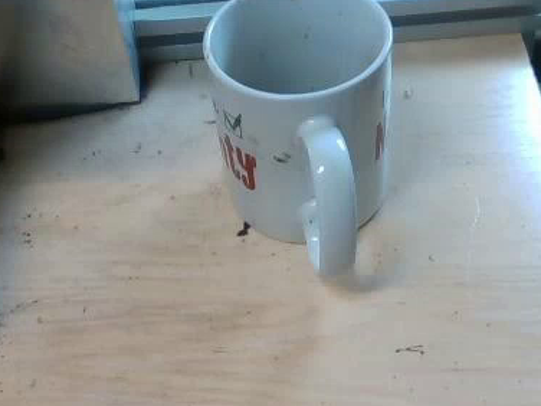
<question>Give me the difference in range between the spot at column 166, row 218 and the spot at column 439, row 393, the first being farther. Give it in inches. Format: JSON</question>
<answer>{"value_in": 3.3}</answer>
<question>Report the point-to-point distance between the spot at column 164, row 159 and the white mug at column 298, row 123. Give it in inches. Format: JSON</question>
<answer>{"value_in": 5.2}</answer>
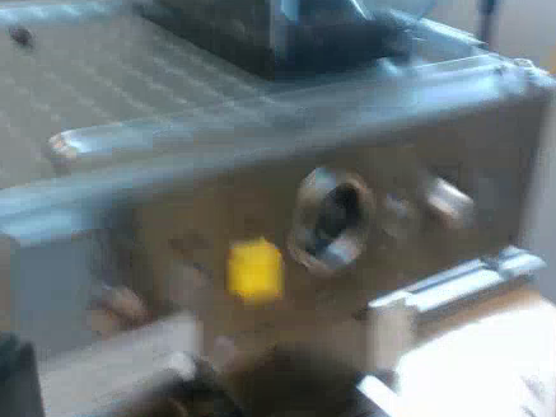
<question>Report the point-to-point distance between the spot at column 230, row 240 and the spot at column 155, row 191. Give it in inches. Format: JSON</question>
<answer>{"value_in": 1.7}</answer>
